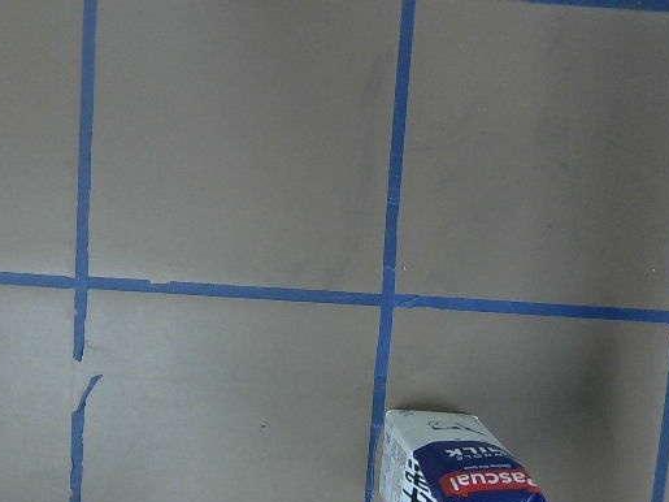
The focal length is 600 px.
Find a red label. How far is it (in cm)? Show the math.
Location: (457, 484)
Opposite edges: (441, 484), (531, 480)
Size in the image = √((531 − 441)² + (484 − 480)²) = 90 px
Actual size ≈ 4.9 cm
Depth = focal length × actual size ÷ size in the image = 600 × 4.9 ÷ 90 = 32.7 cm
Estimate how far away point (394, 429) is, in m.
0.448
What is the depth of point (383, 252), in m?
0.478
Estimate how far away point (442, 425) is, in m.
0.423
